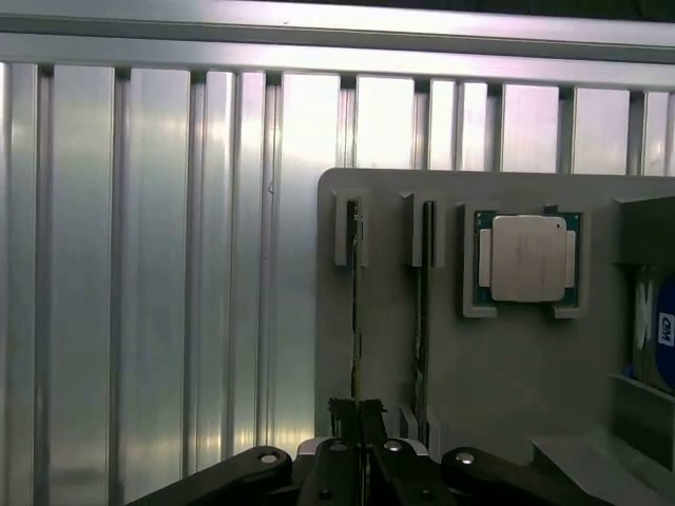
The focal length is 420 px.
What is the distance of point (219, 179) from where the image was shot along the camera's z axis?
0.221 meters

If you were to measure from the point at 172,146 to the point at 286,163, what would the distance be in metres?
0.061

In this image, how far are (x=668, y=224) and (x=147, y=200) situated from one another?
0.840 feet

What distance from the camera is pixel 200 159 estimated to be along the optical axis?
22.1cm

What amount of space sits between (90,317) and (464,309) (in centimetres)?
19.6

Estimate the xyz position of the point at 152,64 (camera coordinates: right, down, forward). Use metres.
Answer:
(-0.098, -0.102, 0.218)

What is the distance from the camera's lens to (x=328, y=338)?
0.714 feet

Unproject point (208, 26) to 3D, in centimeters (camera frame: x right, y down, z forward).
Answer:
(-6.8, -12.3, 21.8)

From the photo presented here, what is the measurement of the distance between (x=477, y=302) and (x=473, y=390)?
0.161 feet

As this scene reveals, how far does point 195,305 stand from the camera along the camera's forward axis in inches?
8.74

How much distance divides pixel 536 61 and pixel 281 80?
14.0 cm

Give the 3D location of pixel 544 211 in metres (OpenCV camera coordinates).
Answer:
(0.110, -0.025, 0.218)

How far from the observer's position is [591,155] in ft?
0.740

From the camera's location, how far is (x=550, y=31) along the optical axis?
22.4 centimetres

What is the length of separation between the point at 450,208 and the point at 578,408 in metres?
0.129

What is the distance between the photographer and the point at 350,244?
0.200m

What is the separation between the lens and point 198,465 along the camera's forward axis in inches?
8.81

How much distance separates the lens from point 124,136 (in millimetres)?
219
